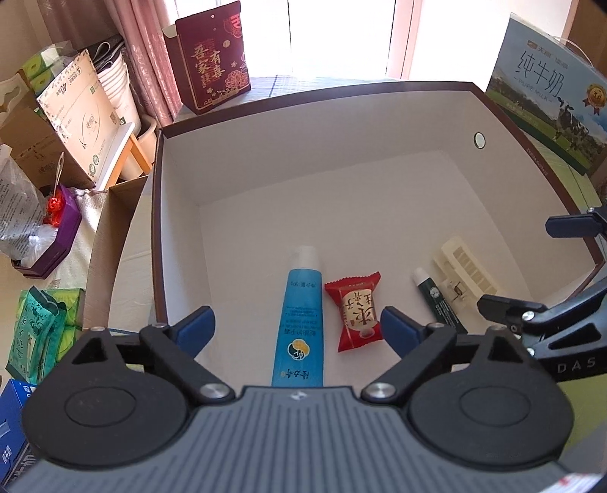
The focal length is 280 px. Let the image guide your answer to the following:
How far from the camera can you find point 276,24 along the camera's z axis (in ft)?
3.793

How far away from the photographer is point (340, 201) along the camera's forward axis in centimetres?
31.0

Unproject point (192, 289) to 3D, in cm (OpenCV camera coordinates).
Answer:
(-8.3, 3.8, 20.9)

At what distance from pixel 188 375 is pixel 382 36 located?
169.2 cm

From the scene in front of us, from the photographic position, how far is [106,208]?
529 mm

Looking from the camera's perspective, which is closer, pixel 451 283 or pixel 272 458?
pixel 272 458

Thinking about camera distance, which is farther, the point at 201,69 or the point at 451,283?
the point at 201,69

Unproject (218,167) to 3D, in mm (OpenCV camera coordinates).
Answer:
(-81, -74, 271)

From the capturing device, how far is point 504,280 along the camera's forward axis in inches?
10.06

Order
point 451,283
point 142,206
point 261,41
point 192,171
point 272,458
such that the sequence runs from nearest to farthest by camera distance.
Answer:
point 272,458
point 451,283
point 192,171
point 142,206
point 261,41

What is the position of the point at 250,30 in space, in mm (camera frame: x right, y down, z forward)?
(-254, -1134, 1197)

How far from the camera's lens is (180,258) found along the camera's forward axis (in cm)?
20.0

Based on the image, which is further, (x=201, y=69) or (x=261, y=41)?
(x=261, y=41)

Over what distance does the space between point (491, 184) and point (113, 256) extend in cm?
69.7

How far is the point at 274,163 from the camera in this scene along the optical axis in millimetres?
290

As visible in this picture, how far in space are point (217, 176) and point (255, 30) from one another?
141.0 cm

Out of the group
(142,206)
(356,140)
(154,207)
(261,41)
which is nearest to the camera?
(154,207)

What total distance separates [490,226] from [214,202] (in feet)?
1.100

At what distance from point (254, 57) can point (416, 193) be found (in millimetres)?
1487

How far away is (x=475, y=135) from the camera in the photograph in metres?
0.280

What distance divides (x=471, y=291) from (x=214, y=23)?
44.5 cm

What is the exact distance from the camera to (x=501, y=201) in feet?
0.888

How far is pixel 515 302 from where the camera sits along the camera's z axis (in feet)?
0.411
